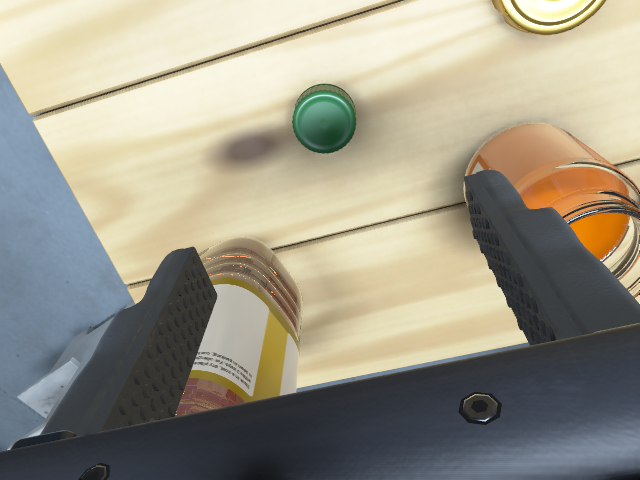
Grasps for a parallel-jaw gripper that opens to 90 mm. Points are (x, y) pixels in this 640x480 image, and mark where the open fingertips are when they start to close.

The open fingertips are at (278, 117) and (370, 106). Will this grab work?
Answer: Yes

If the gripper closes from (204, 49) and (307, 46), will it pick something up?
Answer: No

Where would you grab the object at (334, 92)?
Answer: [[276, 112], [373, 120]]

